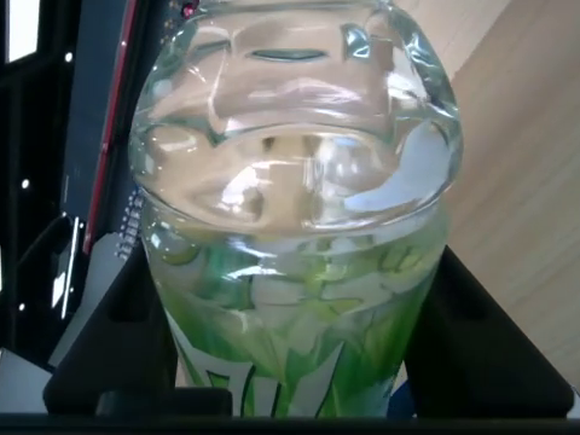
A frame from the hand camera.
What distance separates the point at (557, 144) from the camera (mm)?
263
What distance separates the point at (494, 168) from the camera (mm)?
309
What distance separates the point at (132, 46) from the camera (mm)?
1655
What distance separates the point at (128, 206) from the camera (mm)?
2051
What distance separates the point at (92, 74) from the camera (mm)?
1727
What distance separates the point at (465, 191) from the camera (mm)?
331
